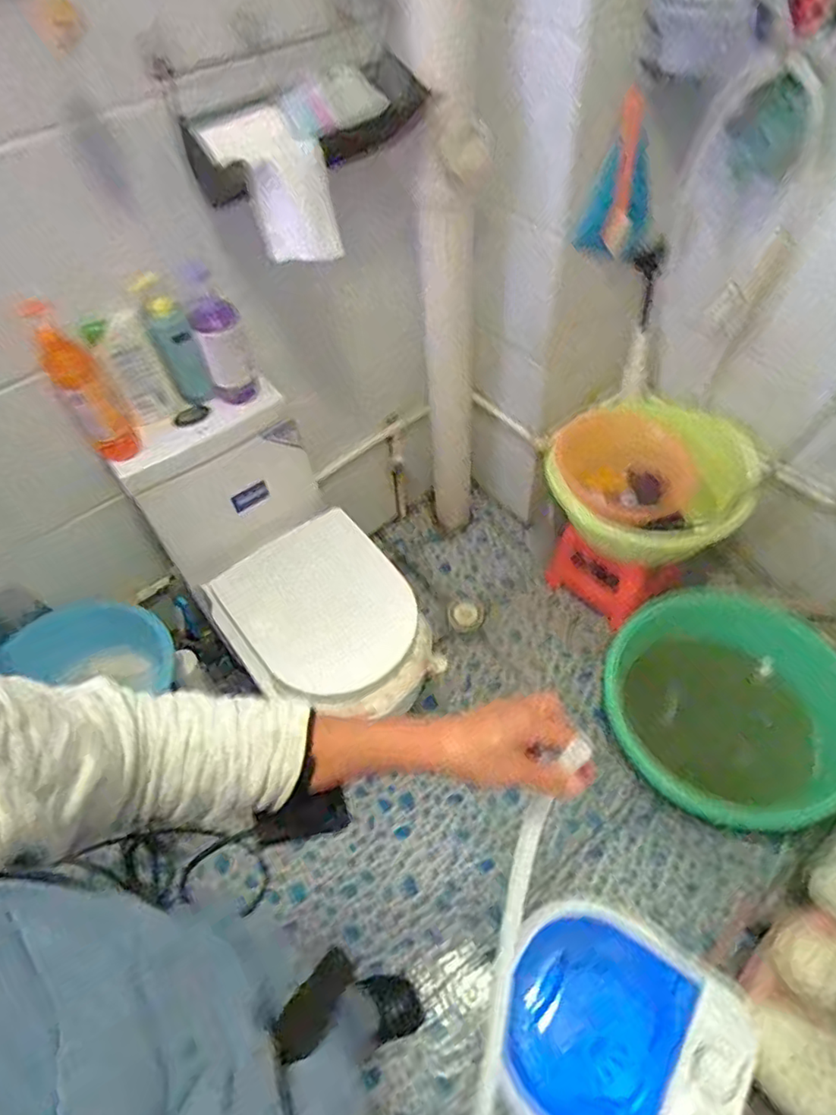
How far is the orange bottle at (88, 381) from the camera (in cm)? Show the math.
Opposite edges: (27, 300), (130, 459)
Actual span parallel to the image plane ≈ 32.0 cm
Span in pixels = √((130 − 27)² + (459 − 300)²) = 189 px
Focal length ≈ 610 px
Distance from the camera = focal length × actual span / span in pixels = 610 × 32.0 / 189 = 103.3 cm
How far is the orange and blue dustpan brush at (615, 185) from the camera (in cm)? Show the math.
Opposite edges: (640, 90), (581, 251)
Actual span parallel to the image plane ≈ 35.3 cm
Span in pixels = √((640 − 581)² + (251 − 90)²) = 171 px
Distance from the camera = focal length × actual span / span in pixels = 610 × 35.3 / 171 = 125.9 cm
